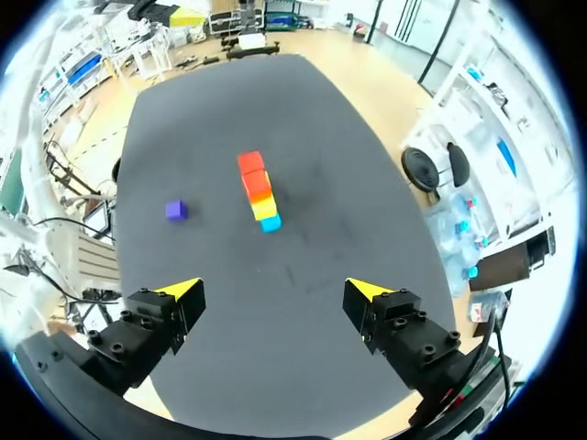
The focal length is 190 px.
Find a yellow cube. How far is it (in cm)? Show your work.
Position in the image: (266, 208)
Edges: (253, 212), (275, 204)
Span in pixels = √((275 − 253)² + (212 − 204)²) = 23 px
Physical span ≈ 3.1 cm
Distance from the camera = focal length × physical span / span in pixels = 190 × 3.1 / 23 = 25.6 cm
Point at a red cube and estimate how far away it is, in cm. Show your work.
Position in the image: (249, 160)
Edges: (238, 166), (262, 158)
Span in pixels = √((262 − 238)² + (166 − 158)²) = 25 px
Physical span ≈ 3.3 cm
Distance from the camera = focal length × physical span / span in pixels = 190 × 3.3 / 25 = 25.1 cm
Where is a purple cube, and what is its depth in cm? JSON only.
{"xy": [176, 210], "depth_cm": 30.9}
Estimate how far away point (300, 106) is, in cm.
46.3
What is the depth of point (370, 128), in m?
0.454
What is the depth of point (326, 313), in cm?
29.2
